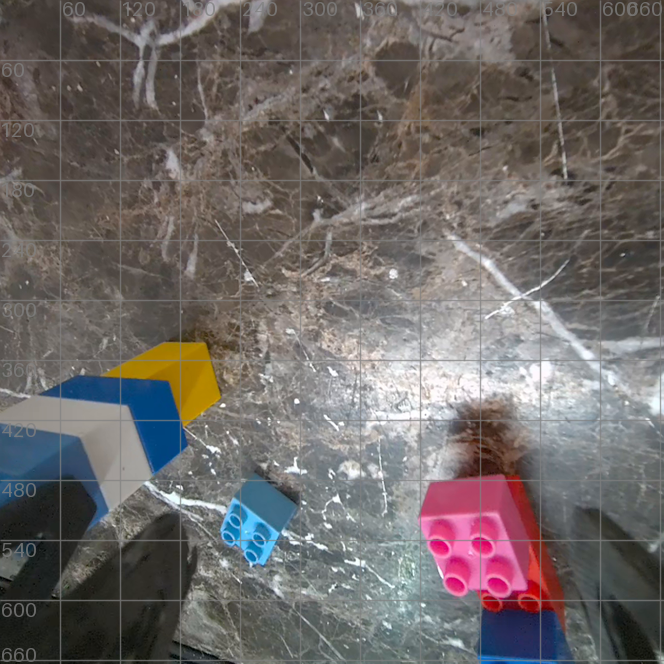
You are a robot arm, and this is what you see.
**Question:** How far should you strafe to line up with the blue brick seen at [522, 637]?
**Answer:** 0.057 m to the right to line up with the blue brick seen at [522, 637].

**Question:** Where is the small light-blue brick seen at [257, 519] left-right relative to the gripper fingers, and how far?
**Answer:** Around 0.068 m to the left.

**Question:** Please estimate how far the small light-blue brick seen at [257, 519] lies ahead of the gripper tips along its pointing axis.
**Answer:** About 0.083 m, forward only.

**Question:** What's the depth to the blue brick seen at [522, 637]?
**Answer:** 0.161 m or so.

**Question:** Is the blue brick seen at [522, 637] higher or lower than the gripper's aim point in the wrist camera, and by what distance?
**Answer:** That's 0.095 m down, gripper frame.

